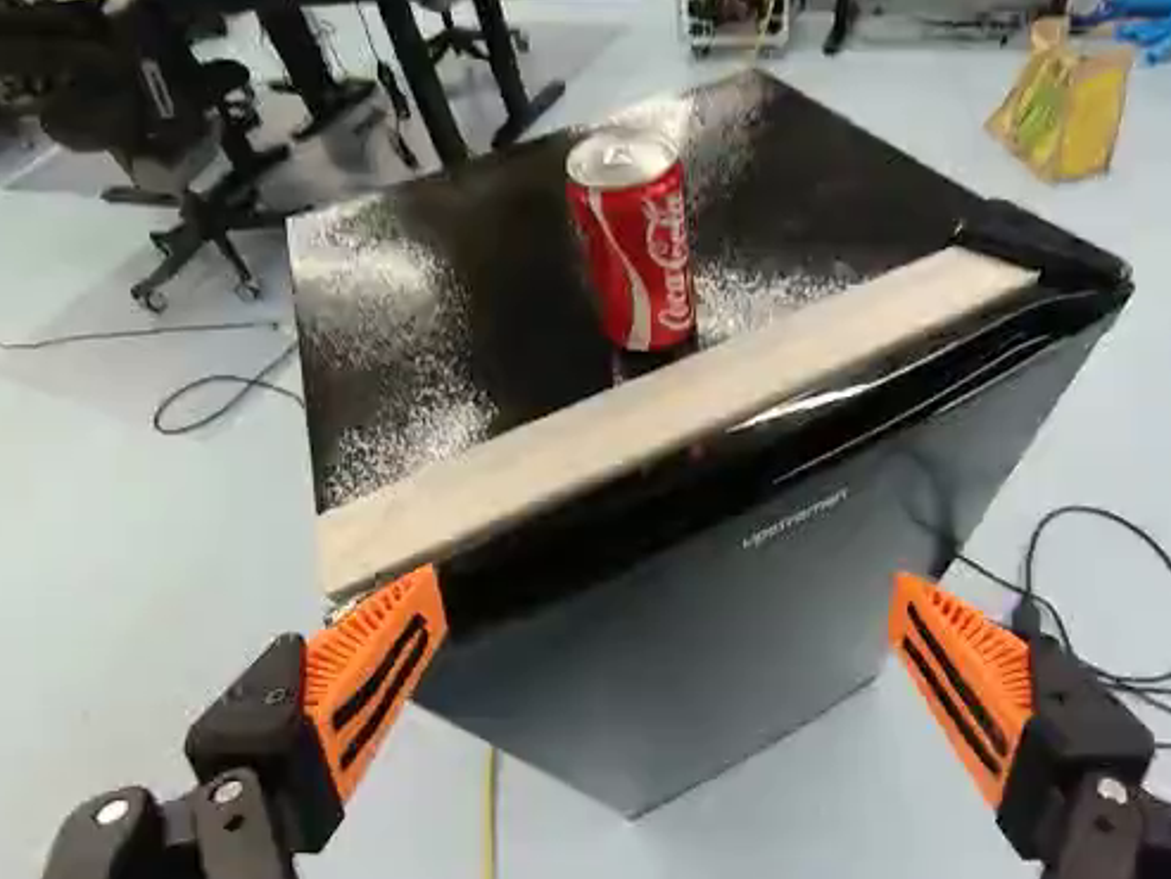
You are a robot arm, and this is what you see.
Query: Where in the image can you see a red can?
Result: [642, 248]
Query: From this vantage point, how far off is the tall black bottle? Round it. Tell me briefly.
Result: The camera can't see the tall black bottle from here.
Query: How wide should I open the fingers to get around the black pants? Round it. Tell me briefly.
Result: I can't see the black pants here.
